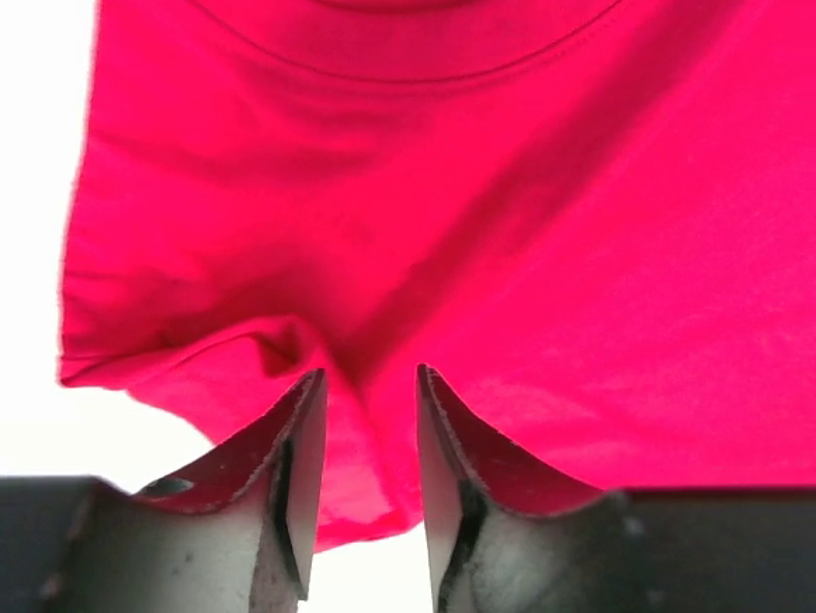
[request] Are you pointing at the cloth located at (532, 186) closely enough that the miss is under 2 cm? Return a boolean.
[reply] false
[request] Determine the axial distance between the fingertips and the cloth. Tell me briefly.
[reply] 6.4 cm from the fingertips.
